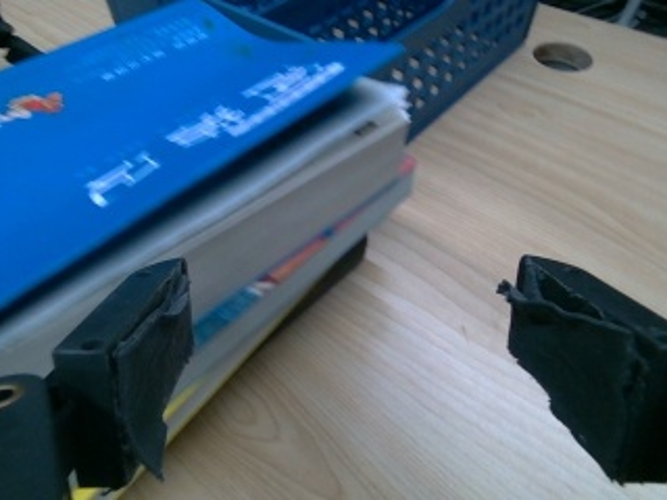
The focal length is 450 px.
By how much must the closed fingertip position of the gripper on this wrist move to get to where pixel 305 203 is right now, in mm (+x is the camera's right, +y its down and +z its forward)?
(-15, -25, 65)

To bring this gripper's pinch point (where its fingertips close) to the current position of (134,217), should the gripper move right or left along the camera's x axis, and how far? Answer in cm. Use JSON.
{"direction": "left", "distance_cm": 6.7}

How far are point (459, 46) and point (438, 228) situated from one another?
0.135 m

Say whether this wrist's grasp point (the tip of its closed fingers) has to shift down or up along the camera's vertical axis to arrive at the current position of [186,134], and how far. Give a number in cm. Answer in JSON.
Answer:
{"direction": "up", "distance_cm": 5.1}

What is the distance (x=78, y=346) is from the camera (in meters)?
0.062

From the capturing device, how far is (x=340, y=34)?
0.339 metres

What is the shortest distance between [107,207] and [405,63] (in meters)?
0.196

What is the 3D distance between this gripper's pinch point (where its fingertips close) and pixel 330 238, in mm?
87

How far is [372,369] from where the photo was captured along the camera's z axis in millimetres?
227

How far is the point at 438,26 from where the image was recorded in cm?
27.8

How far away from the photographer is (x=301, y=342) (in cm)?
23.5

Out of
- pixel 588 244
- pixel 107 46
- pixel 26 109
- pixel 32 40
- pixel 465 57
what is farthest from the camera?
pixel 32 40

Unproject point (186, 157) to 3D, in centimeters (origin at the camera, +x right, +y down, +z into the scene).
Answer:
(-5.3, -3.3, 16.1)

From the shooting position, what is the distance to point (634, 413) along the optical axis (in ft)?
0.223

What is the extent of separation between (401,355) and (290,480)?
0.079 meters

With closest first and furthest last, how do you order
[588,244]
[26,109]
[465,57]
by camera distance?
[26,109] → [588,244] → [465,57]

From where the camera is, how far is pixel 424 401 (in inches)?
8.57

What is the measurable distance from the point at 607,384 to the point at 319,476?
0.154 metres

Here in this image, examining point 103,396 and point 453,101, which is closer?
point 103,396

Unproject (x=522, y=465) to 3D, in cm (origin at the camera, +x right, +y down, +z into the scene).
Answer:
(8.2, 9.4, 20.1)

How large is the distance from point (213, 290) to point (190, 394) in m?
0.042

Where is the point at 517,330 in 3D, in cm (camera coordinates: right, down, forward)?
(3.7, 1.6, 9.3)

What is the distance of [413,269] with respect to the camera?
0.264m

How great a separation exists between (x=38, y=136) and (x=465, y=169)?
25.2cm

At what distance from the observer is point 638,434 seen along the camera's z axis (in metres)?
0.069

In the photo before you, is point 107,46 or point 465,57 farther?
point 465,57

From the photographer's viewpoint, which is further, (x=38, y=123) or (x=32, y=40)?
(x=32, y=40)
